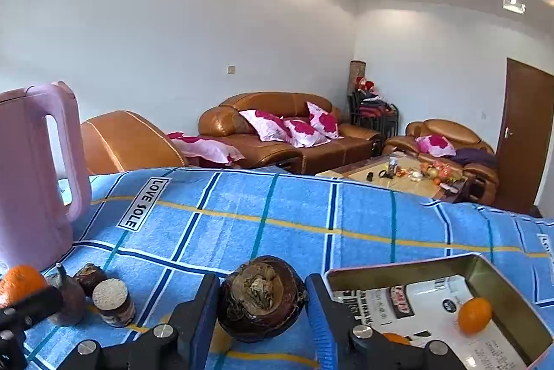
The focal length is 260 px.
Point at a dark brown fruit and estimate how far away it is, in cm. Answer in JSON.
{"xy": [262, 297], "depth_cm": 10.5}
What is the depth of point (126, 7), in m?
1.461
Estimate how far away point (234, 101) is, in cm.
241.9
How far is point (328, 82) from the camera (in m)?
3.486
